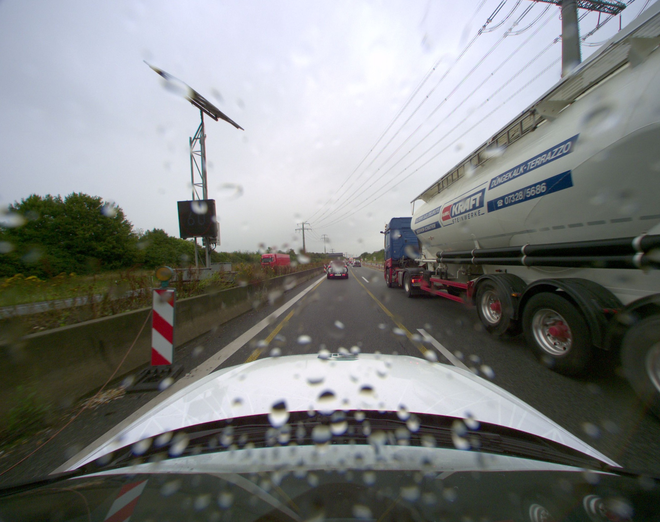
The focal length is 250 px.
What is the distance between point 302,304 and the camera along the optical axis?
29.1 feet

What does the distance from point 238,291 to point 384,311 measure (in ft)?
14.5

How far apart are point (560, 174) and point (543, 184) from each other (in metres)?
0.25

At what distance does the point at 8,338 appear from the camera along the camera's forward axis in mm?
2835

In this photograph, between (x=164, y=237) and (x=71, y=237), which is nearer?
(x=71, y=237)

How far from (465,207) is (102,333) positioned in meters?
6.55

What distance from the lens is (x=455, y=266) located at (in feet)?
23.2

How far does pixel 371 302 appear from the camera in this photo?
357 inches

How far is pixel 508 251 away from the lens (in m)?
4.20

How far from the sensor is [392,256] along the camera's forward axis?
12675mm

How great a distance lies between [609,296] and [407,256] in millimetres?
10115

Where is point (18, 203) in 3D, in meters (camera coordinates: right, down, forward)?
(-39.50, -6.92, 30.90)

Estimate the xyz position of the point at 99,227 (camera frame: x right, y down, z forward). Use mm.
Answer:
(-32387, -4324, 34032)

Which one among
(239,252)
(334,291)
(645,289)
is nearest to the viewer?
(645,289)

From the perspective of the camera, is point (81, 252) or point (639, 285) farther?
point (81, 252)

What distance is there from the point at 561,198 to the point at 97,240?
1939 inches

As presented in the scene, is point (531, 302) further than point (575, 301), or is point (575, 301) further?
point (531, 302)

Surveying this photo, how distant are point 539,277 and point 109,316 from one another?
660cm

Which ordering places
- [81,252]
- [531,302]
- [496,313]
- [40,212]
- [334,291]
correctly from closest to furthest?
[531,302] → [496,313] → [334,291] → [40,212] → [81,252]

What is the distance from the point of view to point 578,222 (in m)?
3.06

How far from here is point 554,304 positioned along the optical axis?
3272 millimetres

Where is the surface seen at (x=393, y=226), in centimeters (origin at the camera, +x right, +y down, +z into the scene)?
(305, -166, 1275)

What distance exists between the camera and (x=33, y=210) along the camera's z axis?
31.7m
